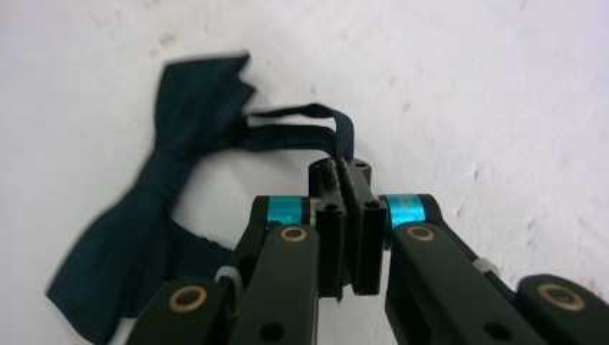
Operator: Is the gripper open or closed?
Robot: Closed, or nearly so
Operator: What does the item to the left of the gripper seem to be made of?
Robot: It seems to be made of dark, smooth fabric.
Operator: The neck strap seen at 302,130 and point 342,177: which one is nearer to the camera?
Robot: Point 342,177.
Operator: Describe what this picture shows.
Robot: A black robotic gripper with blue accents is holding the strap of a dark navy bow tie over a pale, lightly marked surface.
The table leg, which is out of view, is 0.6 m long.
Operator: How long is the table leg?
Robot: 0.6 m
